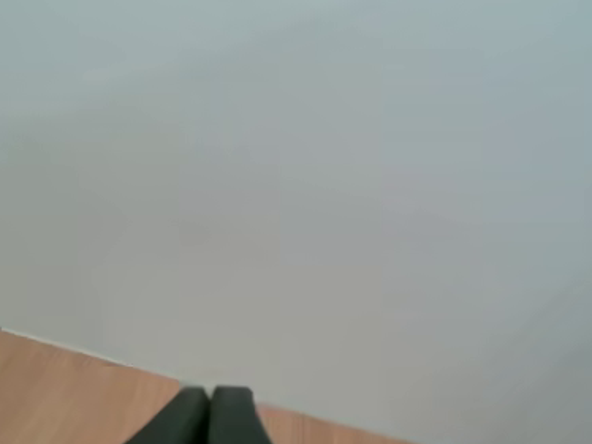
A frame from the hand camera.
From the viewpoint of this shot, is point (402, 101) under 0.6 m away? (Y/N)
Answer:
Y
Say the depth of point (124, 282). Report lengths in metres.
Answer:
0.475 m
Quick check: how far is point (124, 282) from point (402, 101) in metres?
Answer:
0.249 m
